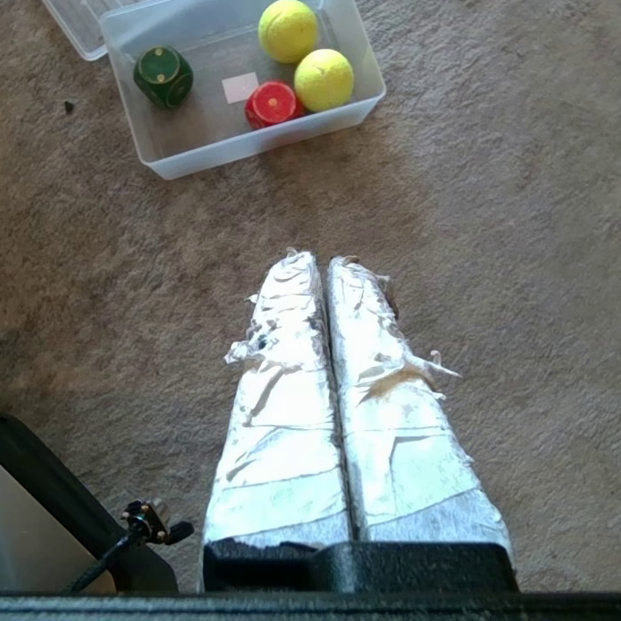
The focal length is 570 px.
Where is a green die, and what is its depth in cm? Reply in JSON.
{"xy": [164, 75], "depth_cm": 60.6}
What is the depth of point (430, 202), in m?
0.650
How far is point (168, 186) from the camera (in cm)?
64.8
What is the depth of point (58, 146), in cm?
65.4
